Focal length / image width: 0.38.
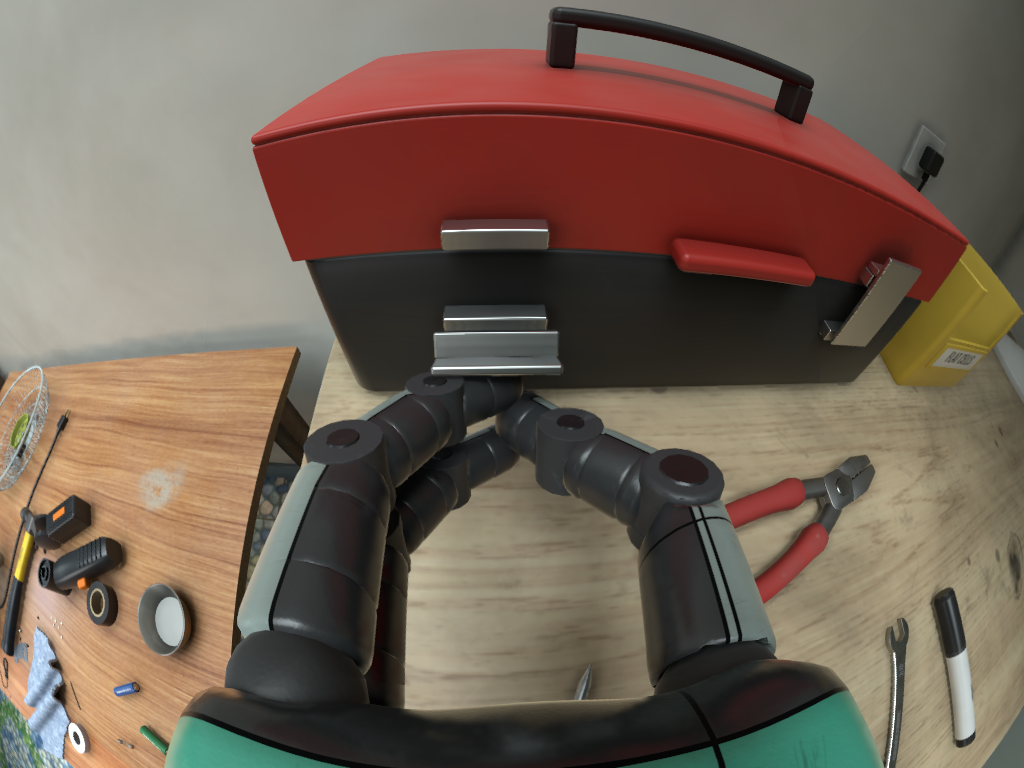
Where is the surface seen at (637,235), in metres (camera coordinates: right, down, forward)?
(0.046, -0.054, 0.131)

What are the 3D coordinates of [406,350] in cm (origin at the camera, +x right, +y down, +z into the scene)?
(-4.9, -1.6, 17.8)

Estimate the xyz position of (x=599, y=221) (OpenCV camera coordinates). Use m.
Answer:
(0.030, -0.057, 0.126)

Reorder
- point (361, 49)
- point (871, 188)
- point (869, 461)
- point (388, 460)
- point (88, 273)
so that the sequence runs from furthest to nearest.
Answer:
point (88, 273)
point (361, 49)
point (869, 461)
point (871, 188)
point (388, 460)

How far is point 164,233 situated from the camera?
14.56 inches

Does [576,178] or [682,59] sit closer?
[576,178]

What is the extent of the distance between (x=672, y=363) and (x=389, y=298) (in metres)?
0.143

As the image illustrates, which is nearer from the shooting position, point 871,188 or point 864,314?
point 871,188

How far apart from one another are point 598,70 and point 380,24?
25.4 centimetres

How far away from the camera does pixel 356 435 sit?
0.076 m

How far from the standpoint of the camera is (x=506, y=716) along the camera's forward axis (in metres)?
0.029

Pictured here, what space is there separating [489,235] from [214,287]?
57.1 cm

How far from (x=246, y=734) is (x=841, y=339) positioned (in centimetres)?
25.5

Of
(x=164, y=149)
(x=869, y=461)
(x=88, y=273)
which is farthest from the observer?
(x=88, y=273)

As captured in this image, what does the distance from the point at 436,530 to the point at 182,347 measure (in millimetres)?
726

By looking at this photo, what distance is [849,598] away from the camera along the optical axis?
0.448 ft

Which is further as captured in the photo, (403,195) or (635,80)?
(635,80)

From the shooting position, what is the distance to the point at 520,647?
0.138m

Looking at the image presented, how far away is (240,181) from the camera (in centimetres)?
34.3

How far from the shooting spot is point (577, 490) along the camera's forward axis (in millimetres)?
96

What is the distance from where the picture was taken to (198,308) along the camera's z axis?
1.614ft

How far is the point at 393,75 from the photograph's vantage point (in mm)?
130

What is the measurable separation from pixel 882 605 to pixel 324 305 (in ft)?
1.131
